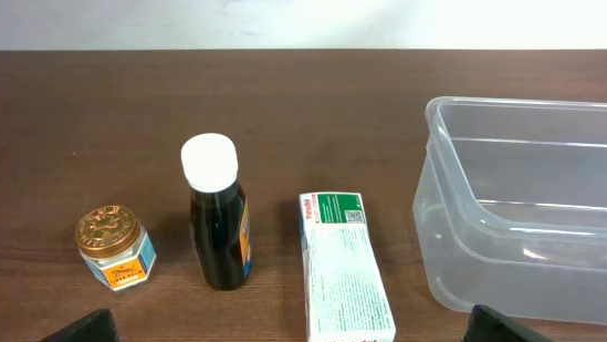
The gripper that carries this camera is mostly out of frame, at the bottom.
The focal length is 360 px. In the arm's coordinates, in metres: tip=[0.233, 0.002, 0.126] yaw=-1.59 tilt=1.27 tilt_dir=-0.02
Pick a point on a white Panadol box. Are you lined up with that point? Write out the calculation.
White Panadol box: pixel (349, 315)
Where the gripper would land if it went straight down: below the image
Offset right in the image: about 0.036 m
Offset up in the image: about 0.065 m
Image right, in the arm's axes = (cos(yaw), sin(yaw)) = (cos(-1.59), sin(-1.59)) = (-0.019, -1.000)
Image up, in the arm's axes = (-sin(yaw), cos(yaw)) = (1.000, -0.019)
Move = offset right * image right + offset up * image up = 0.036 * (-0.019, -1.000) + 0.065 * (1.000, -0.019) = (0.064, -0.037) m
Goal = tip + move = (0.233, 0.002) + (0.064, -0.037) = (0.297, -0.035) m
Length of the move = sqrt(0.064^2 + (-0.037)^2) = 0.074 m
Lined up (within 0.02 m)? 0.074 >= 0.02, so no
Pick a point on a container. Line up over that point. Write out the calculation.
Container: pixel (531, 198)
Where the gripper would land if it went straight down: below the image
Offset right in the image: about 0.215 m
Offset up in the image: about 0.190 m
Image right, in the arm's axes = (cos(yaw), sin(yaw)) = (cos(-1.59), sin(-1.59)) = (-0.019, -1.000)
Image up, in the arm's axes = (-sin(yaw), cos(yaw)) = (1.000, -0.019)
Move = offset right * image right + offset up * image up = 0.215 * (-0.019, -1.000) + 0.190 * (1.000, -0.019) = (0.186, -0.219) m
Goal = tip + move = (0.233, 0.002) + (0.186, -0.219) = (0.419, -0.217) m
Length of the move = sqrt(0.186^2 + (-0.219)^2) = 0.287 m
Already lined up (within 0.02 m)? 0.287 >= 0.02, so no
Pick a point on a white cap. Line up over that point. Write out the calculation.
White cap: pixel (209, 155)
Where the gripper would land if it went straight down: below the image
Offset right in the image: about -0.046 m
Offset up in the image: about 0.112 m
Image right, in the arm's axes = (cos(yaw), sin(yaw)) = (cos(-1.59), sin(-1.59)) = (-0.019, -1.000)
Image up, in the arm's axes = (-sin(yaw), cos(yaw)) = (1.000, -0.019)
Move = offset right * image right + offset up * image up = -0.046 * (-0.019, -1.000) + 0.112 * (1.000, -0.019) = (0.113, 0.044) m
Goal = tip + move = (0.233, 0.002) + (0.113, 0.044) = (0.346, 0.046) m
Length of the move = sqrt(0.113^2 + 0.044^2) = 0.121 m
Already lined up (within 0.02 m)? 0.121 >= 0.02, so no
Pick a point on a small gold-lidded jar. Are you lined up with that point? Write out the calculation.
Small gold-lidded jar: pixel (115, 248)
Where the gripper would land if it went straight down: below the image
Offset right in the image: about -0.113 m
Offset up in the image: about 0.098 m
Image right, in the arm's axes = (cos(yaw), sin(yaw)) = (cos(-1.59), sin(-1.59)) = (-0.019, -1.000)
Image up, in the arm's axes = (-sin(yaw), cos(yaw)) = (1.000, -0.019)
Move = offset right * image right + offset up * image up = -0.113 * (-0.019, -1.000) + 0.098 * (1.000, -0.019) = (0.100, 0.111) m
Goal = tip + move = (0.233, 0.002) + (0.100, 0.111) = (0.333, 0.113) m
Length of the move = sqrt(0.100^2 + 0.111^2) = 0.149 m
Lined up (within 0.02 m)? 0.149 >= 0.02, so no
